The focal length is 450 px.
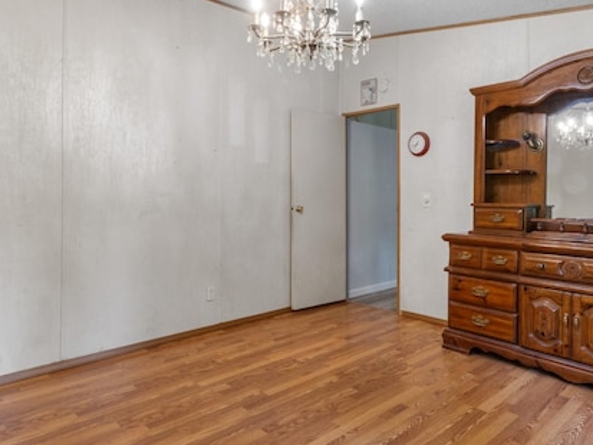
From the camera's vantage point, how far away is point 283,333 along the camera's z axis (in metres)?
3.79

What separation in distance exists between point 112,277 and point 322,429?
72.2 inches

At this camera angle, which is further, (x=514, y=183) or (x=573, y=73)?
(x=514, y=183)

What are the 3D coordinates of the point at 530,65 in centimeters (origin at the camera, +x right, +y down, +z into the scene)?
(188, -127, 355)

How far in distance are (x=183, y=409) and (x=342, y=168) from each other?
9.83 ft

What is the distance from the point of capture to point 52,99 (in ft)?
9.56

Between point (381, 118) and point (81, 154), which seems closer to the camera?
point (81, 154)

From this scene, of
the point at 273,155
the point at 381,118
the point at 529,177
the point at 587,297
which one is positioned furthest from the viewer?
the point at 381,118

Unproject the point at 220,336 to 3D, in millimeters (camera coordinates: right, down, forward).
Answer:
(-616, 923, 3722)

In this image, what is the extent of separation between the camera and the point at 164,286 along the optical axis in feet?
11.5

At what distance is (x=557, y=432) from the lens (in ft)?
7.45

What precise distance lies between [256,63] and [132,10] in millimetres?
1142

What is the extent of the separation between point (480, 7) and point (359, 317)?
2.86 meters

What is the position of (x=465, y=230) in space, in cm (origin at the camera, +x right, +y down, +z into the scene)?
(147, 7, 391)

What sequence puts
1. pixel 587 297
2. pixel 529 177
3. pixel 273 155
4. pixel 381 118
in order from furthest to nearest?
1. pixel 381 118
2. pixel 273 155
3. pixel 529 177
4. pixel 587 297

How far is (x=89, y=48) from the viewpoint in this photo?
10.0ft

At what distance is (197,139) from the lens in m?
3.63

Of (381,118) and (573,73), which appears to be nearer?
(573,73)

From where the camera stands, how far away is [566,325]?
2.85 meters

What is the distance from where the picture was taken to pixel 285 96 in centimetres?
426

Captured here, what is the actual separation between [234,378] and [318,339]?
0.94 meters

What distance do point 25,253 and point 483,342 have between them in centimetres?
314

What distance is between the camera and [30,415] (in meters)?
2.44
